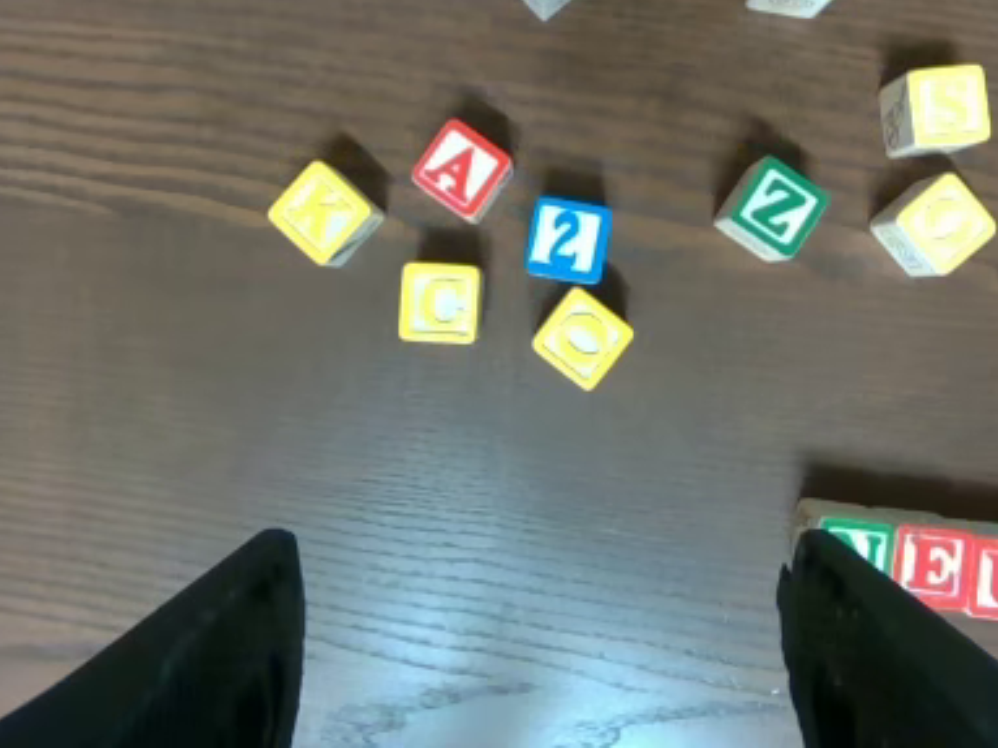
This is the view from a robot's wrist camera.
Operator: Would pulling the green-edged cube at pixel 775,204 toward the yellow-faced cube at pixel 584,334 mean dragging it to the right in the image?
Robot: no
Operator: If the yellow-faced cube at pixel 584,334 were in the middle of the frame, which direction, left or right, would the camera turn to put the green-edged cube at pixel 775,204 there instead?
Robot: right
